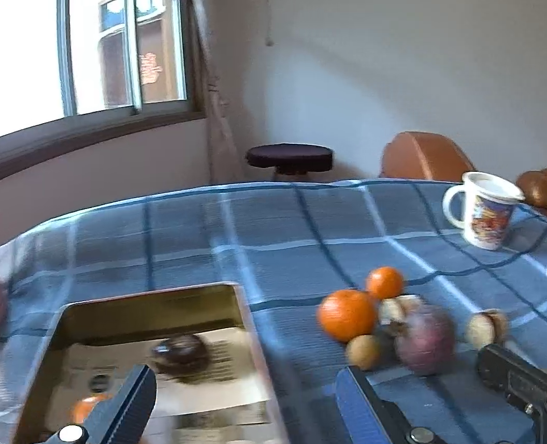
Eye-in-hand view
closer to camera (pixel (140,238) vs pixel (373,85))	Pixel (140,238)
farther item, pixel (517,309) vs pixel (237,50)	Pixel (237,50)
less depth (pixel (126,70) vs pixel (341,47))	Pixel (126,70)
pixel (137,106) z-depth	170 cm
distance between pixel (341,47) and pixel (140,238)	246 cm
